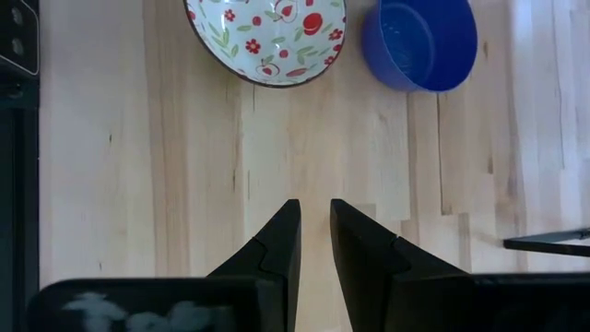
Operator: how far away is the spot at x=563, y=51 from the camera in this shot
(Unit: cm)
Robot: 42.5 centimeters
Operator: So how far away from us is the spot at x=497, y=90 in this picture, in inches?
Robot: 14.7 inches
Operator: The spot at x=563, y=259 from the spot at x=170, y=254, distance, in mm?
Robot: 511 millimeters
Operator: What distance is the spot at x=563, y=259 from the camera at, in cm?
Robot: 41.3 centimeters
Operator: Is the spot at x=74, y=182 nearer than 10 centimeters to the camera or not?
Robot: no
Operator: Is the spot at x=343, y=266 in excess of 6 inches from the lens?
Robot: no
